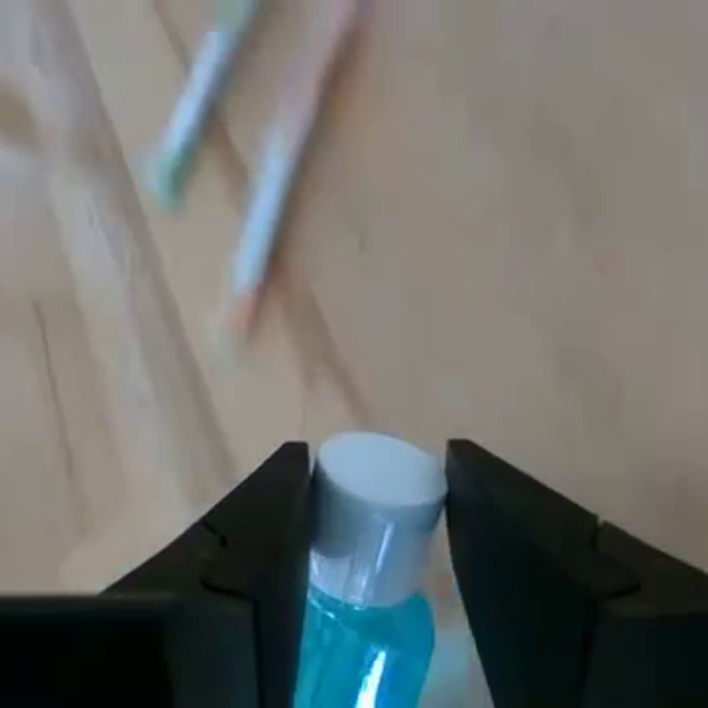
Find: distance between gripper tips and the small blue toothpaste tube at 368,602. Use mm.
22 mm
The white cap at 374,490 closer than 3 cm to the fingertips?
Yes
